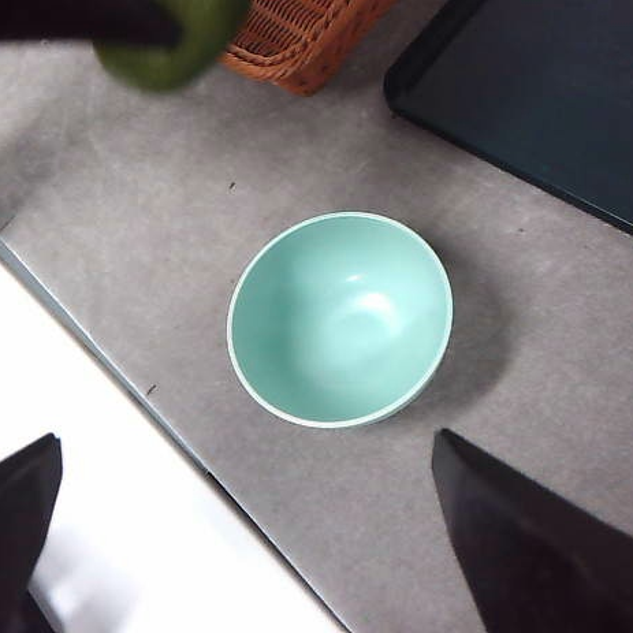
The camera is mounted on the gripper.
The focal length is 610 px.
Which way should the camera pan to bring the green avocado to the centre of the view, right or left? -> Left
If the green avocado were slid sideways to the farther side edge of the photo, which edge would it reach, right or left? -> Right
